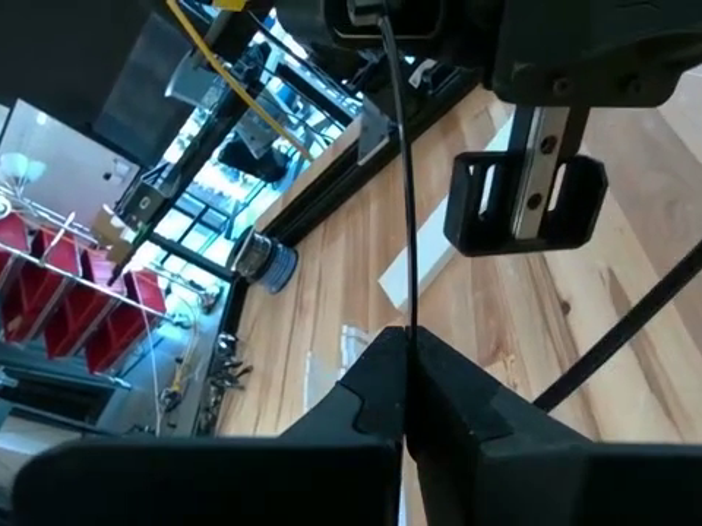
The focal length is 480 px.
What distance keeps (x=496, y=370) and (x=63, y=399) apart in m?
4.089

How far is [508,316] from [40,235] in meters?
3.799

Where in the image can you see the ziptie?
(410,234)

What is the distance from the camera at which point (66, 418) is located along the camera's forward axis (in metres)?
3.576

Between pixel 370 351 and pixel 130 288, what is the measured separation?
4124 millimetres

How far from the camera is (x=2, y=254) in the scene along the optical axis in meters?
3.295

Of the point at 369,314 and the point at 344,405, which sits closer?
the point at 344,405

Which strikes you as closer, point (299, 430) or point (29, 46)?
point (299, 430)

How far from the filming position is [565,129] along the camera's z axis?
0.549 ft

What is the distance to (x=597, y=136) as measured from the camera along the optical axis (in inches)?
12.75

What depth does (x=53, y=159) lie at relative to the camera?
3.219m

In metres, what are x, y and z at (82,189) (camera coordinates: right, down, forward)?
(-1.874, -0.515, 3.339)

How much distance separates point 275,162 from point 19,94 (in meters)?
1.688

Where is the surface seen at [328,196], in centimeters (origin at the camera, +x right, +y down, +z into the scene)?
(-2.9, -8.7, 62.3)

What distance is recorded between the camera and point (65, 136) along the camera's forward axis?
322.9 cm

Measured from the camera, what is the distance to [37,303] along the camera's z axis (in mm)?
3547

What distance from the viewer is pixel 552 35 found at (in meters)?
0.146

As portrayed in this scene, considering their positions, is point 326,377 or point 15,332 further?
point 15,332
